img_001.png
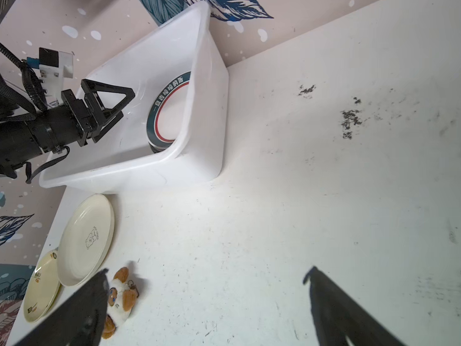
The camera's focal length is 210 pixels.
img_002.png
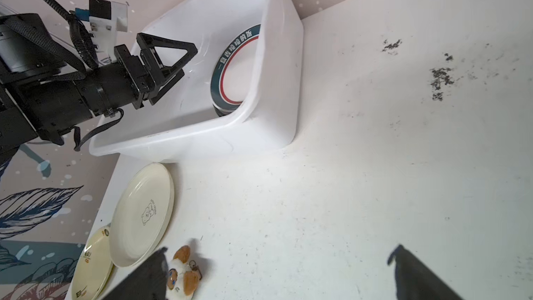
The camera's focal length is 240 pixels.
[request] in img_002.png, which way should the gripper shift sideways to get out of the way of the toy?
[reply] Right
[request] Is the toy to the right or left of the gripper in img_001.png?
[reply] Left
